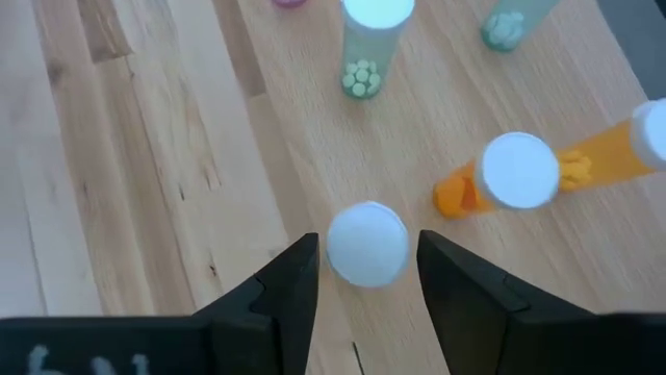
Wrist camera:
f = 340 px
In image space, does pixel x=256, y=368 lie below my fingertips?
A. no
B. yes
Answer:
B
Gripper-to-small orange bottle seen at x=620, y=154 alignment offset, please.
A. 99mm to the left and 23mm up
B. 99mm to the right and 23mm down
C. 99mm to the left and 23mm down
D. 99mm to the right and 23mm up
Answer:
D
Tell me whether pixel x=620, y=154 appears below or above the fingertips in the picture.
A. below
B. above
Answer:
B
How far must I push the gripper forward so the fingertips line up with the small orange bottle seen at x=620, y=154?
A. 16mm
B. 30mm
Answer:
B
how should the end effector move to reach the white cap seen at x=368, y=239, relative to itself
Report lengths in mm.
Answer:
2mm to the left, 8mm up and 9mm back
